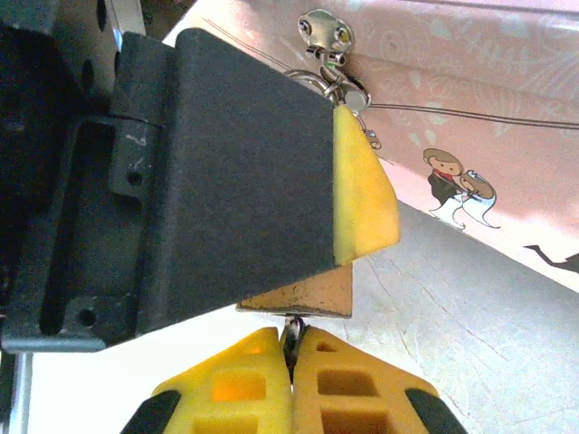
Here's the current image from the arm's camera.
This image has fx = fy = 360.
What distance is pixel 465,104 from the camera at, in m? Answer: 0.095 metres
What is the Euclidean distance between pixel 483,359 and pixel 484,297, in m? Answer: 0.025 metres
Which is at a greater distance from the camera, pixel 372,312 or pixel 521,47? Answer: pixel 372,312
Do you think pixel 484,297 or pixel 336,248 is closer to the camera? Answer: pixel 336,248
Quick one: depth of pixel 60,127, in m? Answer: 0.060 metres
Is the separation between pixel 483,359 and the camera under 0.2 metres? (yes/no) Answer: yes
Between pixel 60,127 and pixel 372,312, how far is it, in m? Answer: 0.146 metres
